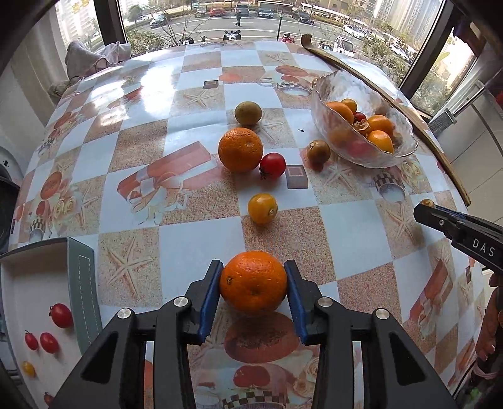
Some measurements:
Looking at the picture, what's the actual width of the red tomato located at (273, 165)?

2.1cm

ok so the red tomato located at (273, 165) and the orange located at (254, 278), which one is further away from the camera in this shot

The red tomato

